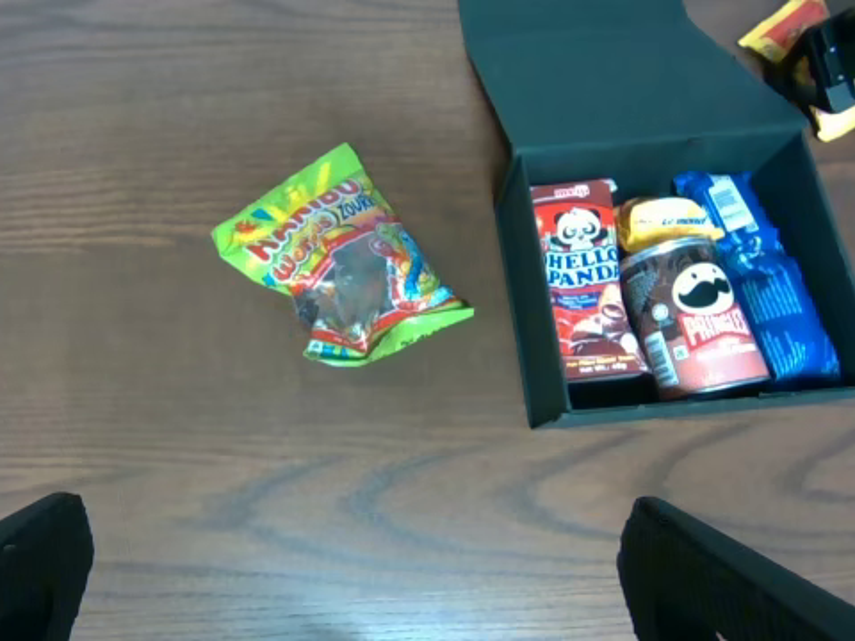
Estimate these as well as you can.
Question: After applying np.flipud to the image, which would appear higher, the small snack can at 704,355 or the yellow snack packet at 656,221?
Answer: the small snack can

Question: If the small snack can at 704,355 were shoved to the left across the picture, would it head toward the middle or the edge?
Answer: the middle

